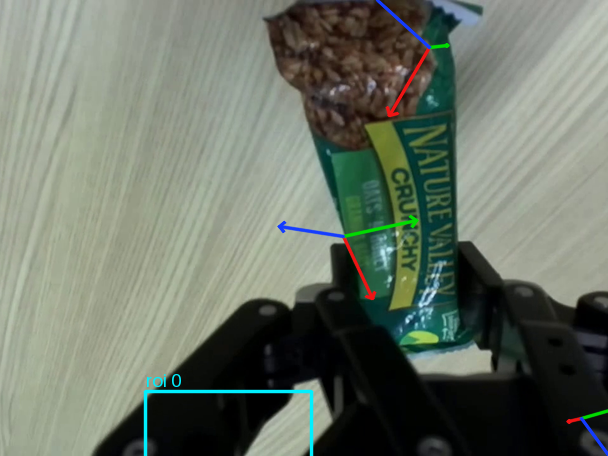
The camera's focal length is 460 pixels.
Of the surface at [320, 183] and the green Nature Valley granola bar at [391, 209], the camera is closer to the green Nature Valley granola bar at [391, 209].
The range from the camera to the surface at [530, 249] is 25 cm.
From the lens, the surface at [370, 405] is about 8 cm away.
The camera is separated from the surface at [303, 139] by 24 cm.
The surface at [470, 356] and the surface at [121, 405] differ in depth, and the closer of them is the surface at [470, 356].
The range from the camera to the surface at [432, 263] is 15 cm.
